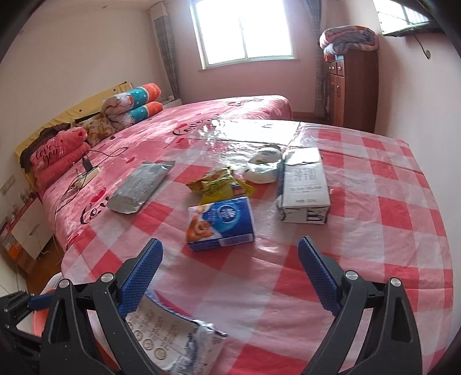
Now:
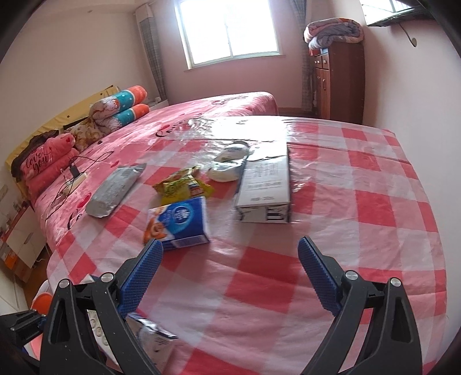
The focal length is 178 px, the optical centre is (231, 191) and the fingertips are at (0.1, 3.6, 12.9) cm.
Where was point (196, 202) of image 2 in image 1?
[241, 201]
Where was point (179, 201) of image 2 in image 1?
[222, 200]
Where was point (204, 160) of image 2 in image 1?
[236, 161]
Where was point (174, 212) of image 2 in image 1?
[220, 211]
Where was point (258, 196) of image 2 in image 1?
[301, 199]
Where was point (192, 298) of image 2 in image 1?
[241, 295]
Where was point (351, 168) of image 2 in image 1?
[373, 176]
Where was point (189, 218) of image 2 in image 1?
[236, 217]
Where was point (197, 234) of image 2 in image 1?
[246, 233]
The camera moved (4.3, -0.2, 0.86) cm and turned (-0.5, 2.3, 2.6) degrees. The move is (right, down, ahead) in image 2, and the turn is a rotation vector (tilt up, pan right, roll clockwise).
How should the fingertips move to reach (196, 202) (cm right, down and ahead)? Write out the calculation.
Same point in image 1: (241, 201)
Lens distortion: small
Without the rotation = (241, 201) rotated by (0.5, -2.3, -2.6) degrees = (234, 199)
Disparity in x = 234 − 196 = 38 px
Pixels from centre = 234 − 231 = 3 px
Depth = (focal length × move right − pixels from centre × move ahead) / disparity = (178 × 4.3 − 3 × 0.86) / 38 = (765.4 − 2.58) / 38 = 762.82 / 38 = 20.1 cm
Right of the camera ≈ -4.1 cm
Down from the camera ≈ 1.3 cm
From the fingertips = (right, down, depth) − fingertips = (-4.1, 1.3, 20.1) − (0.1, 3.6, 12.9) = (-4.2, -2.3, 7.2) cm
Between the fingers? no
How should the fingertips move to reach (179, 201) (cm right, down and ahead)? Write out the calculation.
Same point in image 1: (222, 200)
Lens distortion: small
Without the rotation = (222, 200) rotated by (0.5, -2.3, -2.6) degrees = (215, 199)
Disparity in x = 215 − 179 = 36 px
Pixels from centre = 215 − 231 = -16 px
Depth = (focal length × move right − pixels from centre × move ahead) / disparity = (178 × 4.3 − (-16) × 0.86) / 36 = (765.4 − (-13.76)) / 36 = 779.16 / 36 = 21.6 cm
Right of the camera ≈ -6.6 cm
Down from the camera ≈ 1.3 cm
From the fingertips = (right, down, depth) − fingertips = (-6.6, 1.3, 21.6) − (0.1, 3.6, 12.9) = (-6.7, -2.3, 8.7) cm
Between the fingers? no
